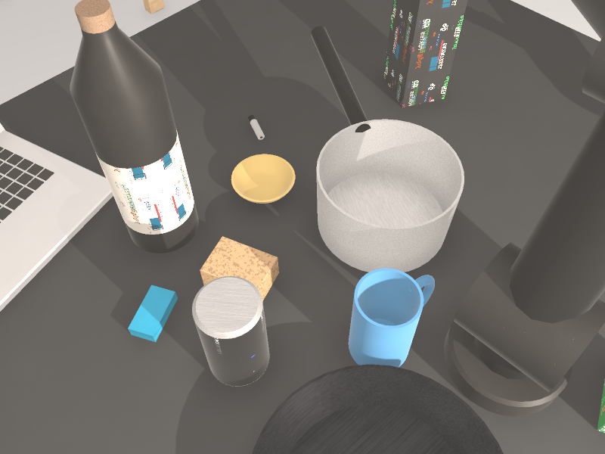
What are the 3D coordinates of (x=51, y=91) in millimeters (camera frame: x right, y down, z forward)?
(-390, -209, 906)

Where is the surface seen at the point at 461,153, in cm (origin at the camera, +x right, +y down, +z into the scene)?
(22.4, -10.4, 82.1)

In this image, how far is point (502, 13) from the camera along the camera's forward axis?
1.019 m

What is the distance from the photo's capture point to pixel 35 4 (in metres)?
2.403

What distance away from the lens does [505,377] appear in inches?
23.08

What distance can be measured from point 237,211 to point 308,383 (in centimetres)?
27.1

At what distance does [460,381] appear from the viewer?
1.970 feet

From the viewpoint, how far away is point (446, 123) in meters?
0.856

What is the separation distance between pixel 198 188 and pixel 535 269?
457 mm

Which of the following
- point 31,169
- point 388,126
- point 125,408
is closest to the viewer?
point 125,408

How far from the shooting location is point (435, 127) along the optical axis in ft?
2.795

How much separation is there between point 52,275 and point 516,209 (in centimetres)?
58.9

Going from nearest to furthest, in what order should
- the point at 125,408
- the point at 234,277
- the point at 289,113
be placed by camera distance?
the point at 234,277 → the point at 125,408 → the point at 289,113

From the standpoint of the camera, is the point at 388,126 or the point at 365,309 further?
the point at 388,126

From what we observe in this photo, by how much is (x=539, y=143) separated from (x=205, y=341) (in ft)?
1.841

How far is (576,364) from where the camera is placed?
0.632 m

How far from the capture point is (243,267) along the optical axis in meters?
0.668

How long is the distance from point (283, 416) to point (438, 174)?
359mm

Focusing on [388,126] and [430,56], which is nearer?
[388,126]

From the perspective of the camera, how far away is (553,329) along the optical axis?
50.1 cm

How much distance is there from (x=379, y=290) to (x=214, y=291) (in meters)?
0.175

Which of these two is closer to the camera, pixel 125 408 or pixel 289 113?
pixel 125 408

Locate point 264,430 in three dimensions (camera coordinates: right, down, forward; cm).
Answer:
(-3.6, 19.1, 54.8)
